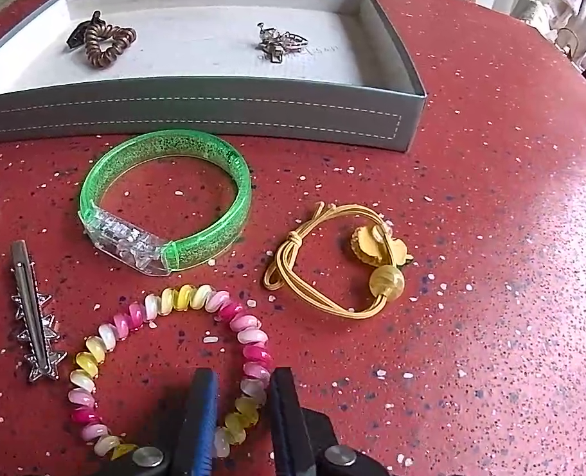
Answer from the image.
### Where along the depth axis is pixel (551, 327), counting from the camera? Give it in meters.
0.151 meters.

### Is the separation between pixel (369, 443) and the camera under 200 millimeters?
Yes.

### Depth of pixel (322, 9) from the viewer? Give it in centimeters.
32.4 centimeters.

